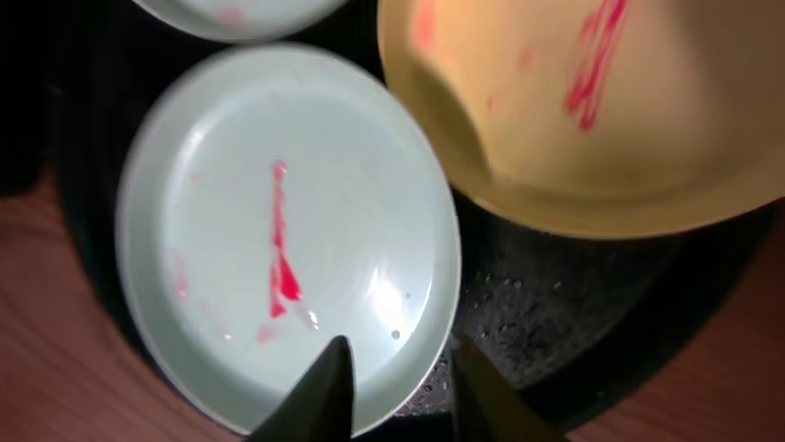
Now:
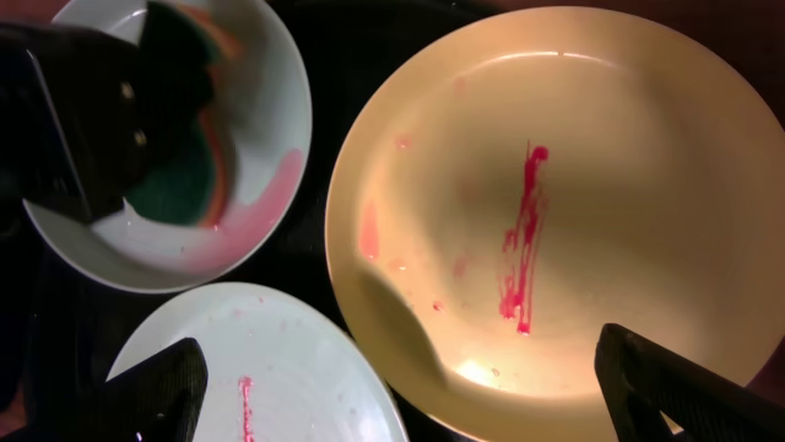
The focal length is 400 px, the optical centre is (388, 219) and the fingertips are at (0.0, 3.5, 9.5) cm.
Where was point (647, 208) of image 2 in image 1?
out of view
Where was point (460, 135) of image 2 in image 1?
out of view
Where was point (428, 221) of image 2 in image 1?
[496, 4]
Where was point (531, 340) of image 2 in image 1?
[593, 136]
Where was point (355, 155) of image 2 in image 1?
out of view
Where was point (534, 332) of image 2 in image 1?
[597, 126]
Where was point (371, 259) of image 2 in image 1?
[425, 48]
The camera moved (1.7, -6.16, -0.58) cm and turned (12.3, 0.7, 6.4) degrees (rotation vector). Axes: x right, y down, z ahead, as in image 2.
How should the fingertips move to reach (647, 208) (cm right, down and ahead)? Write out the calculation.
Same point in image 1: out of view, so can't triangulate
Estimated depth: about 16.4 cm
Right of the camera = (x - centre x) * depth / focal length = (647 - 388) * 16.4 / 400 = 10.6 cm
Down from the camera = (y - centre y) * depth / focal length = (208 - 219) * 16.4 / 400 = -0.5 cm
Offset = (right, down, depth) - fingertips = (10.6, -0.5, 16.4) - (0.0, 3.5, 9.5) = (10.6, -4.0, 6.9) cm
Between the fingers? no
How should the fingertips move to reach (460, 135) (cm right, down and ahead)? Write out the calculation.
Same point in image 1: out of view, so can't triangulate
Estimated depth: about 19.6 cm
Right of the camera = (x - centre x) * depth / focal length = (460 - 388) * 19.6 / 400 = 3.5 cm
Down from the camera = (y - centre y) * depth / focal length = (135 - 219) * 19.6 / 400 = -4.1 cm
Offset = (right, down, depth) - fingertips = (3.5, -4.1, 19.6) - (0.0, 3.5, 9.5) = (3.5, -7.6, 10.1) cm
Between the fingers? no
